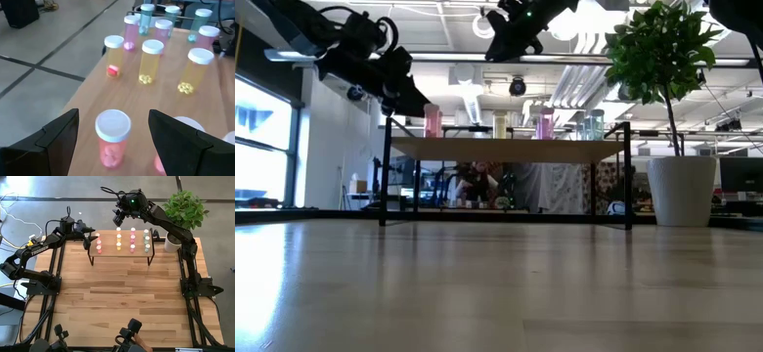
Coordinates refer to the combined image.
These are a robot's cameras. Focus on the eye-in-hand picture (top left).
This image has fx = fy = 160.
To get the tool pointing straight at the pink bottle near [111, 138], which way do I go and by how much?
Move 0.3 centimetres left and 1.8 centimetres down.
